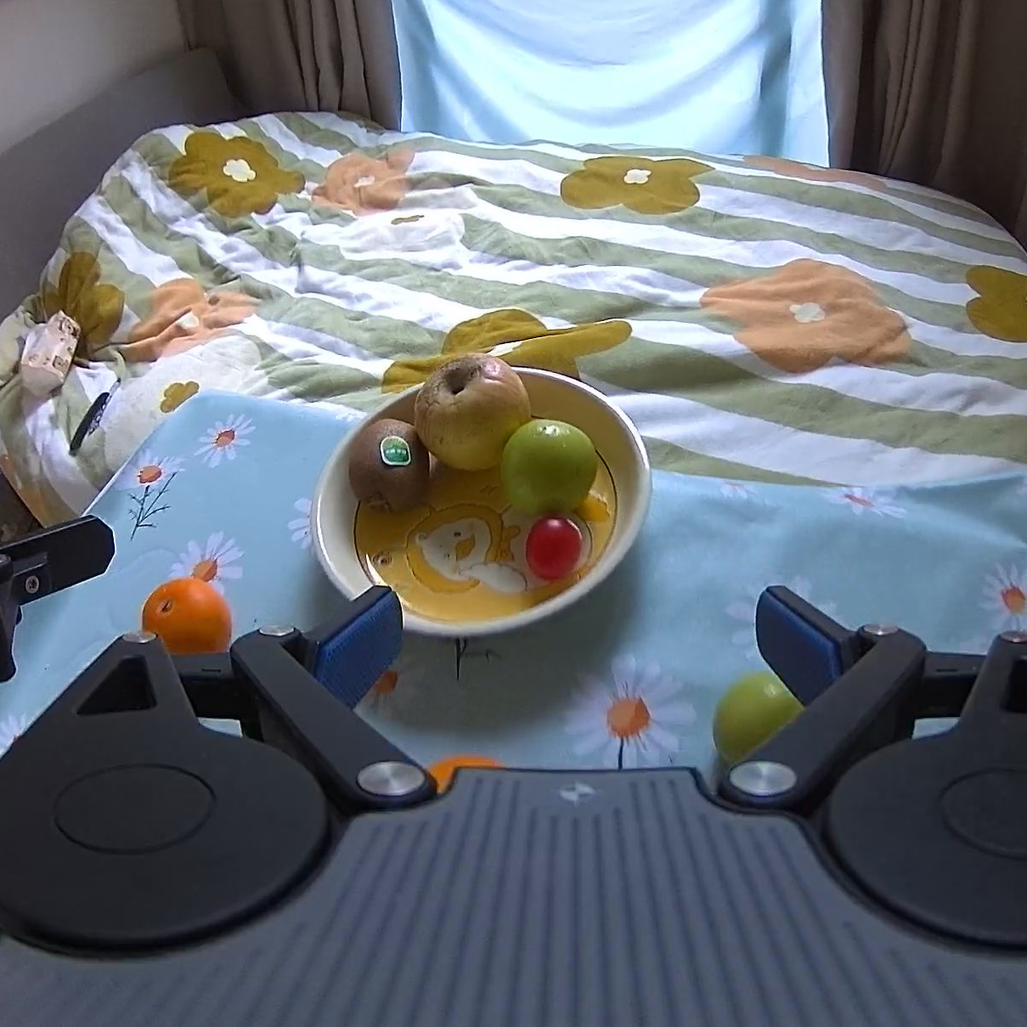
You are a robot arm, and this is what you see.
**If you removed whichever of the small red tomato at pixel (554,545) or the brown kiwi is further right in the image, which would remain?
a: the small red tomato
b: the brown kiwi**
b

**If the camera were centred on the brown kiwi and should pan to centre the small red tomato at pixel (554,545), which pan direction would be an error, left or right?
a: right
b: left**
b

